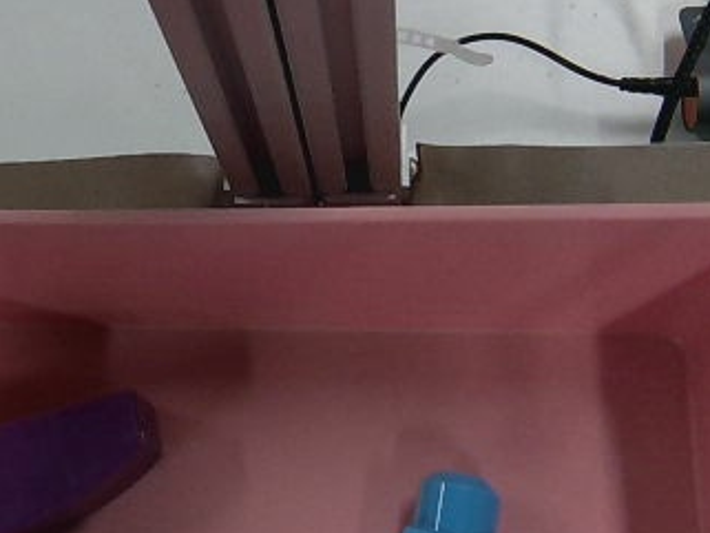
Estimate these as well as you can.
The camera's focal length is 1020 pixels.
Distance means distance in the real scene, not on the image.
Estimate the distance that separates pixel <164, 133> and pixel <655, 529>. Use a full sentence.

Taking depth into account, pixel <164, 133> and pixel <655, 529> are 30.9 centimetres apart.

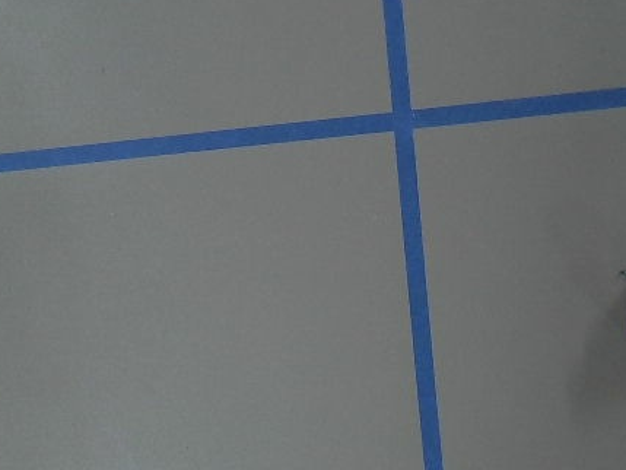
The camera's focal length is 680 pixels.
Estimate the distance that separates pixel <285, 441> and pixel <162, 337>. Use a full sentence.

Taking depth into account, pixel <285, 441> and pixel <162, 337> are 8.8 centimetres apart.

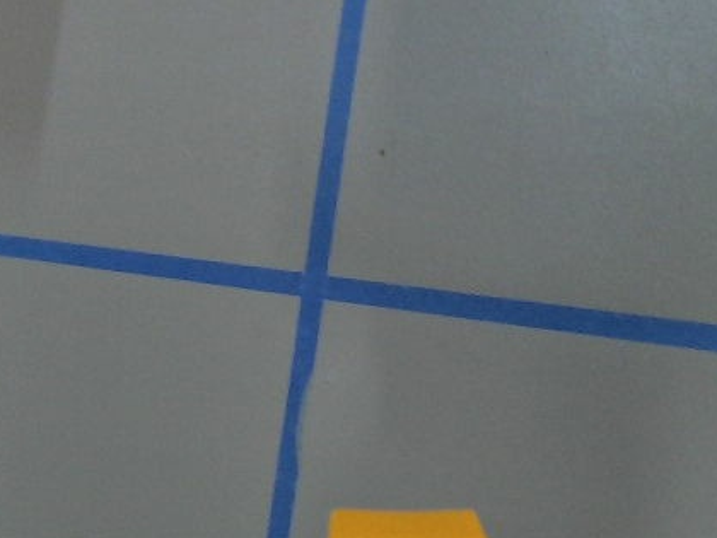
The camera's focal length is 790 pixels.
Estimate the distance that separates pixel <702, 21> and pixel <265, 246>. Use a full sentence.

Taking depth into account, pixel <702, 21> and pixel <265, 246> are 18.9 centimetres apart.

